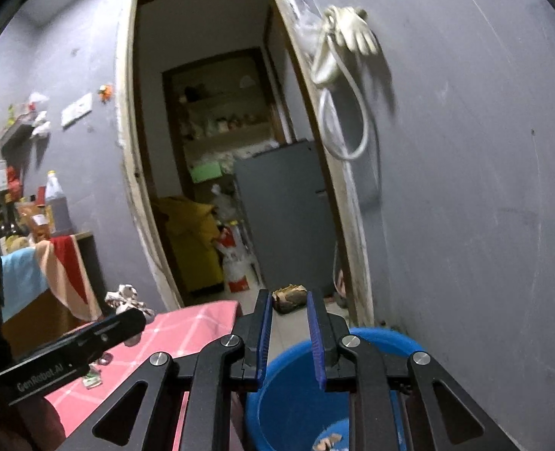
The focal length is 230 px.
Looking at this photo, is the point at x=324, y=127 or the point at x=440, y=168 farther from where the picture was taken?
A: the point at x=440, y=168
B: the point at x=324, y=127
=> B
Say how much deeper the point at x=278, y=96 sits than the point at x=467, y=161.
A: 116.3 in
B: 81.4 in
C: 56.9 in
=> C
Depth estimate for the point at x=252, y=325, please.
A: 2.0 in
B: 3.4 in
=> B
Report the point-to-point distance between the point at x=324, y=127 and the point at x=440, y=168.
A: 13.6 in
B: 20.5 in
=> A
How much distance separates the camera from the point at x=328, y=210?
A: 33.1 in
B: 46.7 in
=> B
